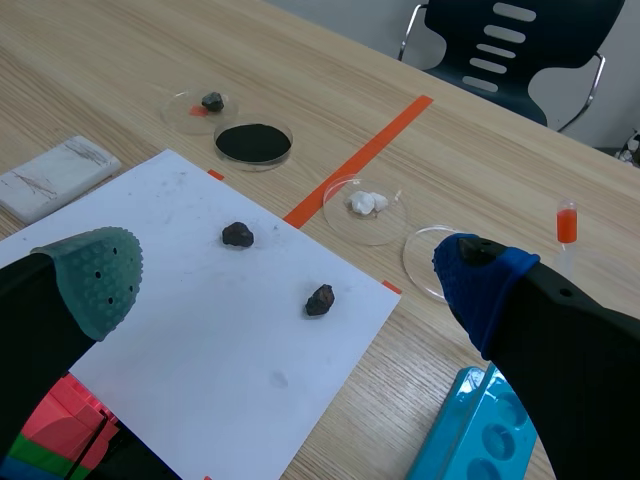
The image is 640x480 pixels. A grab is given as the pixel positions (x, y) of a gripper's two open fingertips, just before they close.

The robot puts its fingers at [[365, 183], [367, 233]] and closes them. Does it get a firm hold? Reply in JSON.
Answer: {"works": true}

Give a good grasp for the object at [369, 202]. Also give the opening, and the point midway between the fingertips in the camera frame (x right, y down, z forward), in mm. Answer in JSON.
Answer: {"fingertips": [[351, 189], [381, 218]], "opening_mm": 48, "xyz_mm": [42, -36, 414]}

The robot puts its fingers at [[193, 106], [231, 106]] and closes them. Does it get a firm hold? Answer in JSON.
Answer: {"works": true}

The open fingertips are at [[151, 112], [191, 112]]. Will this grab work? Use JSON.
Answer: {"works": false, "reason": "misses"}

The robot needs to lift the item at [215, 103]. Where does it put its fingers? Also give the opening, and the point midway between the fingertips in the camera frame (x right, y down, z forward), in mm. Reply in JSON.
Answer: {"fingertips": [[190, 109], [234, 106]], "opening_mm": 52, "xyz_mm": [-139, -159, 477]}

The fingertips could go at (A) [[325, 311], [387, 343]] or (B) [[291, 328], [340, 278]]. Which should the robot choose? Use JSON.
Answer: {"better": "B", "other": "finger_hits_object"}

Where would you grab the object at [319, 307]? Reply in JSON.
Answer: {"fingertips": [[307, 289], [335, 322]]}

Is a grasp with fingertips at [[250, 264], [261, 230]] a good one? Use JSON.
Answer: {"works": false, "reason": "slips"}

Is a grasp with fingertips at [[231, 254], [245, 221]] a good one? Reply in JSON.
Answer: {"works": true}

